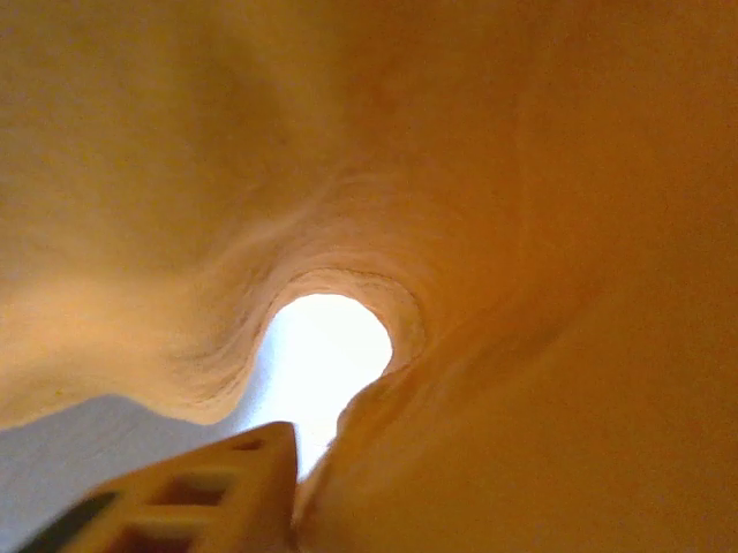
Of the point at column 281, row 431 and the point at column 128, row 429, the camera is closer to the point at column 281, row 431.
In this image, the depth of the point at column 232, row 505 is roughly 6cm.
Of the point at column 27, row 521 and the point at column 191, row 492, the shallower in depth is the point at column 191, row 492.
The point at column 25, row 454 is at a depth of 12cm.
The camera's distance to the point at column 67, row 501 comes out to 12cm.
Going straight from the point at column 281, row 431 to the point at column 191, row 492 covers 2cm.
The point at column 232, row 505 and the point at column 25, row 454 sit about 9cm from each other.
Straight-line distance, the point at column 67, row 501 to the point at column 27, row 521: 1cm.
